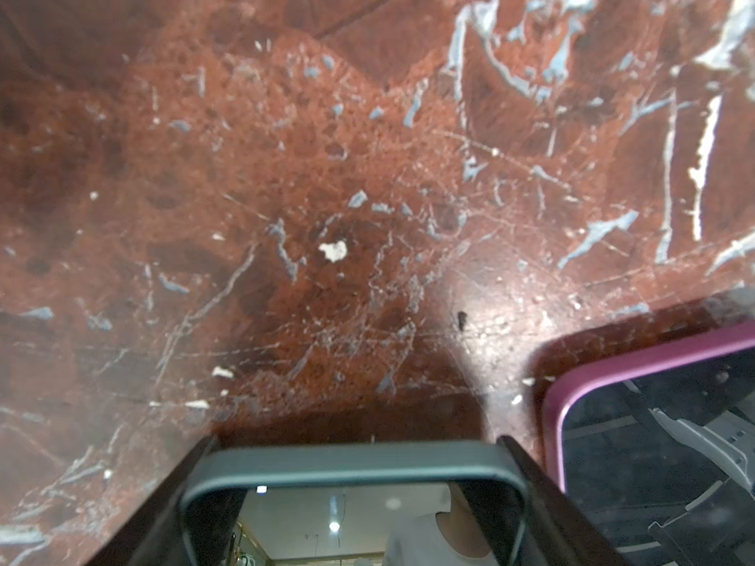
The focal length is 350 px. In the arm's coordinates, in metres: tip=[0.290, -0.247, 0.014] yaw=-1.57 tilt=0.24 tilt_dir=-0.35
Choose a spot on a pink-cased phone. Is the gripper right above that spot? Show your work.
Pink-cased phone: pixel (751, 334)
Spot straight below the gripper: (359, 444)
Offset right in the picture ≈ 0.098 m
Offset up in the picture ≈ 0.033 m
Picture right, in the arm's axes = (cos(yaw), sin(yaw)) = (cos(-1.57), sin(-1.57)) = (0.001, -1.000)
Picture up, in the arm's axes = (-sin(yaw), cos(yaw)) = (1.000, 0.001)
Move = offset right × picture right + offset up × picture up = 0.098 × (0.001, -1.000) + 0.033 × (1.000, 0.001) = (0.033, -0.098) m
Target = tip + move = (0.290, -0.247) + (0.033, -0.098) = (0.323, -0.345) m
Length of the move = √(0.033² + (-0.098)²) = 0.103 m
Lined up (within 0.02 m)? 0.103 ≥ 0.02, so no
